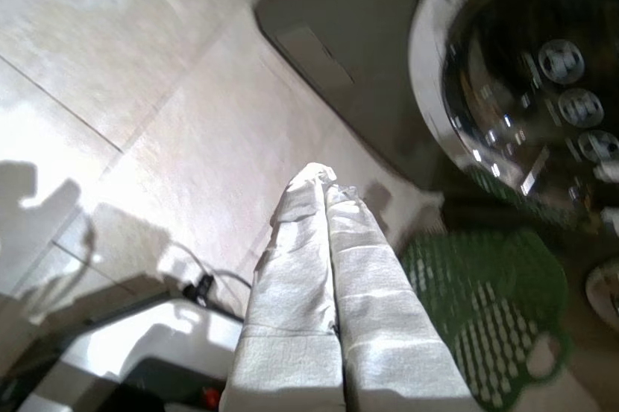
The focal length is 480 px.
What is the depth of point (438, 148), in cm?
105.5
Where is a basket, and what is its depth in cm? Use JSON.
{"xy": [487, 318], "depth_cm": 124.4}
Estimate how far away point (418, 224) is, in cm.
131.0
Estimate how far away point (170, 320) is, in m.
0.710
